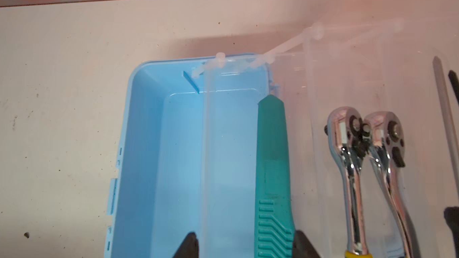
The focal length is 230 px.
Q: Would turning the camera left swing it toward or away from the light blue tool kit box at (158, 175)?
[1] away from
[2] toward
A: 2
Q: A crop window starts centred on the image; to move it farther from the light blue tool kit box at (158, 175), should it slide right or left?
[1] left
[2] right
A: 2
